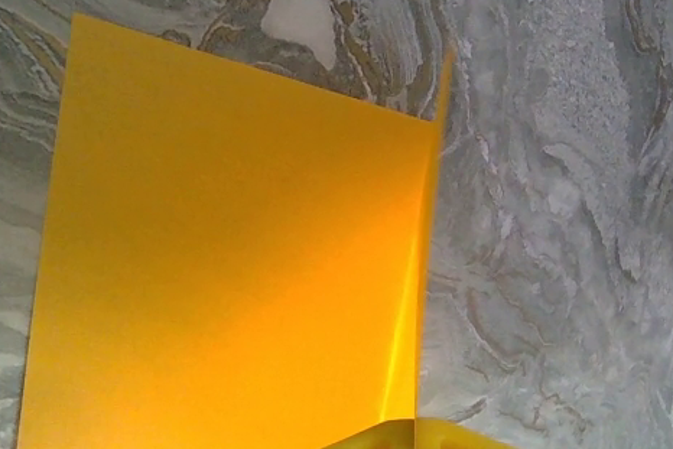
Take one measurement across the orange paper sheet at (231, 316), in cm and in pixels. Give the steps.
Real size ≈ 9.5 cm
Edges: (37, 291), (418, 340)
Size in the image = √((418 − 37)² + (340 − 291)²) = 384 px
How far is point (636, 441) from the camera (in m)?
0.340
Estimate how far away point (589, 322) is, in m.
0.266
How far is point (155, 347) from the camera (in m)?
0.120
